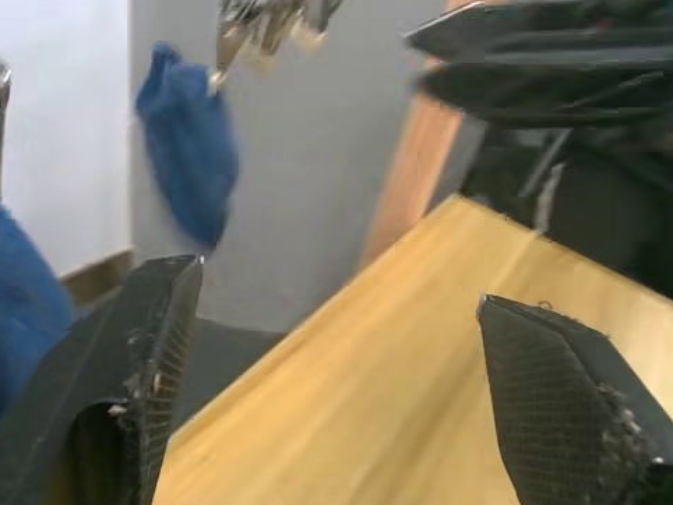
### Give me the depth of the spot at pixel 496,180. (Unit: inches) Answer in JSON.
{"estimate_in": 28.3}

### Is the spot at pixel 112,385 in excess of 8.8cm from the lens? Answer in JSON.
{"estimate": false}

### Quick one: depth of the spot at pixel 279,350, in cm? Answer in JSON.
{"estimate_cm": 40.4}

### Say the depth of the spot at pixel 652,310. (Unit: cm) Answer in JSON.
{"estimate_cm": 48.6}

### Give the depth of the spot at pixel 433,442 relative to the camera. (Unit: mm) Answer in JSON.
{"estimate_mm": 353}

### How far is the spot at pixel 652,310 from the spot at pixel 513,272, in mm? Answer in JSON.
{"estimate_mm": 120}

